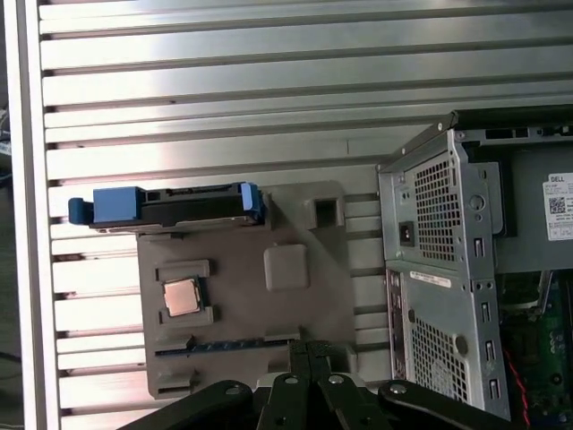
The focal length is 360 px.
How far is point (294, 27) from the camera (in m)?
0.390
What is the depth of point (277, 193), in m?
0.375
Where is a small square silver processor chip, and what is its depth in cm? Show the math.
Location: (182, 296)
Edge pixels: (165, 300), (199, 294)
Size in pixels = √((199 - 165)² + (300 - 294)²) = 35 px
Physical size ≈ 3.4 cm
Depth = focal length × physical size / size in pixels = 360 × 3.4 / 35 = 35.0 cm
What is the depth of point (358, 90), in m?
0.389
